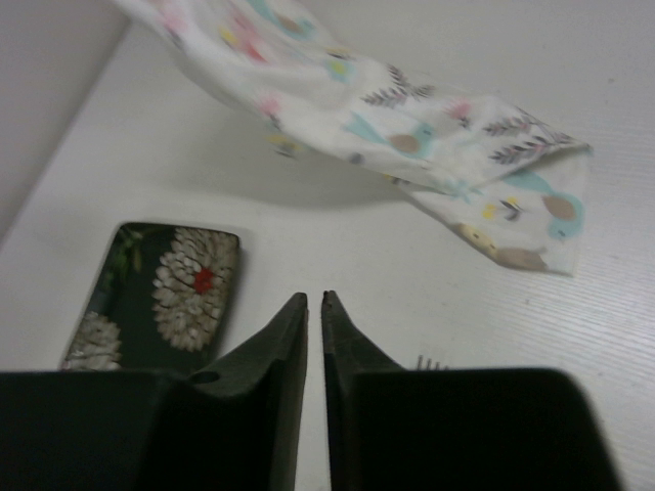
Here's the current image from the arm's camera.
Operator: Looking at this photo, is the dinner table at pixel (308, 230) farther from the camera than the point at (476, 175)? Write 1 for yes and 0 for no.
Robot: 1
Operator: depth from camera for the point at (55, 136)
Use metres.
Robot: 0.670 metres
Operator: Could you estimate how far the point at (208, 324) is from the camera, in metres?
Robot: 0.391 metres
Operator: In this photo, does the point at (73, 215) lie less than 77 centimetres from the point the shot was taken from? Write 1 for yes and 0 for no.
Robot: 1
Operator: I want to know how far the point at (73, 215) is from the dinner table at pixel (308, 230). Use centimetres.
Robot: 39.0 centimetres
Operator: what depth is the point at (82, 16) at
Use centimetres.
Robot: 66.1 centimetres
